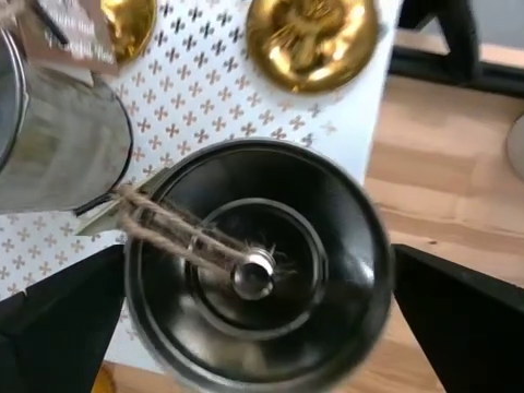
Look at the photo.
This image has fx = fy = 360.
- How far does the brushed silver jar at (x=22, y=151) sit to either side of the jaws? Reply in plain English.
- The lateral move that lines the hand up with the brushed silver jar at (x=22, y=151) is 7.6 centimetres to the left.
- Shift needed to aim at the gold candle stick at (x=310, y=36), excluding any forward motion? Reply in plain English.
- The planar move that aligns the end effector with the gold candle stick at (x=310, y=36) is 2.7 centimetres to the right and 6.9 centimetres up.
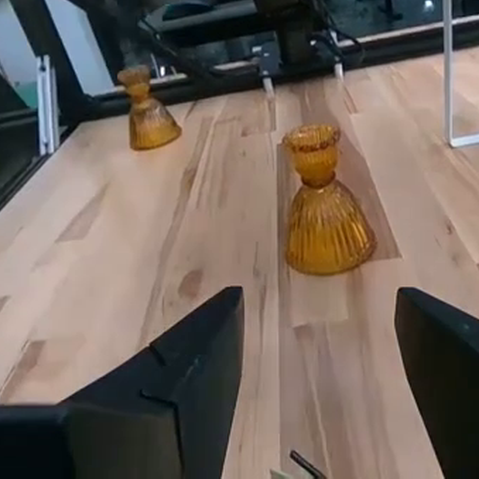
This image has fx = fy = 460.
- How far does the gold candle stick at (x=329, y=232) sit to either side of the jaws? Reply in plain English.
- The lateral move that lines the hand up with the gold candle stick at (x=329, y=232) is 2.0 centimetres to the right.
